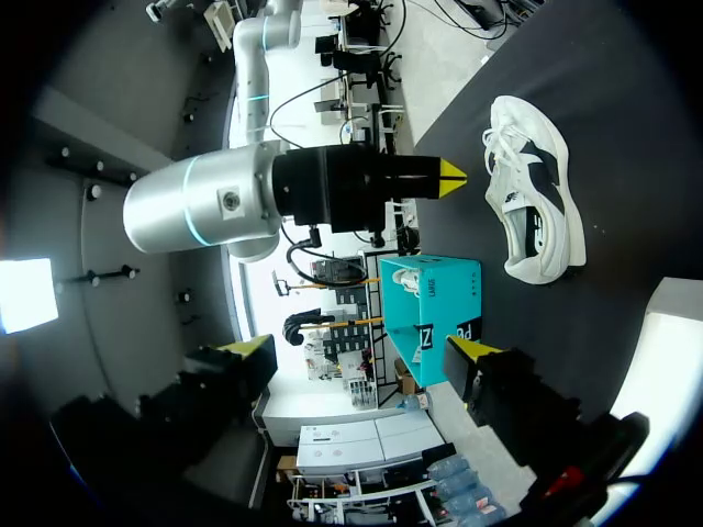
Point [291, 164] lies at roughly 0.6 feet from the camera.
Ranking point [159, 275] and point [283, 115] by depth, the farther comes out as point [283, 115].
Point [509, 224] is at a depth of 0.9 feet.
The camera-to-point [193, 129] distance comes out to 8.5 feet.
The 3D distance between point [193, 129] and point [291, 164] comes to 13.2 feet.
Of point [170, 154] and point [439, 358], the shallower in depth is point [439, 358].
